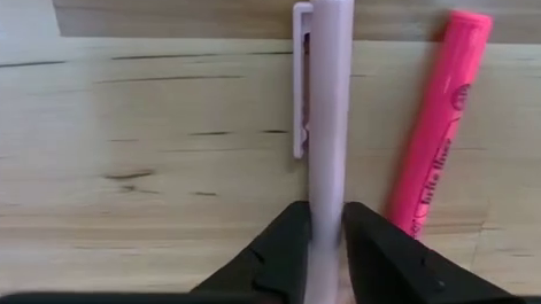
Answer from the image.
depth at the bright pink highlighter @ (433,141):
93 mm.
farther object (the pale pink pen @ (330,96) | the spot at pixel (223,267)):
The pale pink pen @ (330,96).
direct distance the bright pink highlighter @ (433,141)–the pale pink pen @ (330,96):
30 mm.
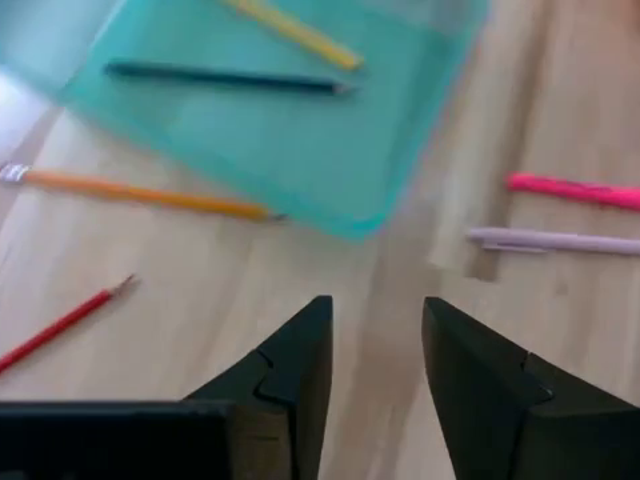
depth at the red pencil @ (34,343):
268 mm.
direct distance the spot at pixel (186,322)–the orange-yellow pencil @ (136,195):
89 mm.
